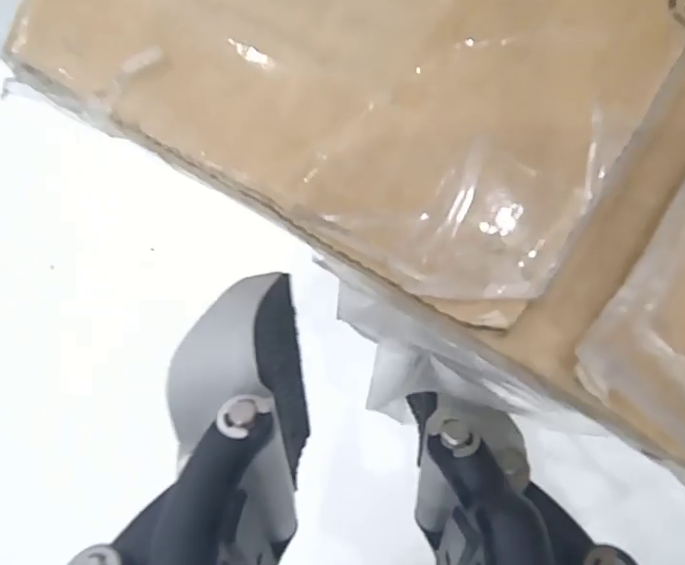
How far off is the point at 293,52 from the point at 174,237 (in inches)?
8.86

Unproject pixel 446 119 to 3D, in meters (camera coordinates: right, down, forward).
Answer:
(0.014, -0.022, 0.064)

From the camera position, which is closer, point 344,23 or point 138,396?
point 344,23

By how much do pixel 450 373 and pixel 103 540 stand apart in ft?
0.917

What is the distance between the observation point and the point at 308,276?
0.251 m

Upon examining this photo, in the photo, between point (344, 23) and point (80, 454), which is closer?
point (344, 23)

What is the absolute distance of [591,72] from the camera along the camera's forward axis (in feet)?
0.198

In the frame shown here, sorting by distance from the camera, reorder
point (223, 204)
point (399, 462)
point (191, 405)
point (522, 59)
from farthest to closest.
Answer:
1. point (223, 204)
2. point (399, 462)
3. point (191, 405)
4. point (522, 59)

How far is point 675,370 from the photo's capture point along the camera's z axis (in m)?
0.052

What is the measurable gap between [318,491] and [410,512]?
4.9 cm

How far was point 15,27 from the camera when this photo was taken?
0.093 m

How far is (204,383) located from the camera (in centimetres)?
9.0

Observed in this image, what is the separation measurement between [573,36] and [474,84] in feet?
0.047

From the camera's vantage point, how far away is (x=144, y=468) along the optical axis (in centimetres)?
27.0

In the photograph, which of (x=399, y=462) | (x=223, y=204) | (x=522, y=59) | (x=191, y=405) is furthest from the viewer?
(x=223, y=204)

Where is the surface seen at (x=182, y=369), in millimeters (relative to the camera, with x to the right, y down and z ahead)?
(-32, 17, 92)

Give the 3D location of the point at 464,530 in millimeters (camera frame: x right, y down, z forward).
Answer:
(20, 41, 74)

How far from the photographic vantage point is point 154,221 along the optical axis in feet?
0.936

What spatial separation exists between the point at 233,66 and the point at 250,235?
189 mm

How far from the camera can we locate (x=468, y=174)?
63mm

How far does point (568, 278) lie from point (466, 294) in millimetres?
13

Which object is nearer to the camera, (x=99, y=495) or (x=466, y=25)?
(x=466, y=25)

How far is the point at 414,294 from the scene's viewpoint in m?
0.066
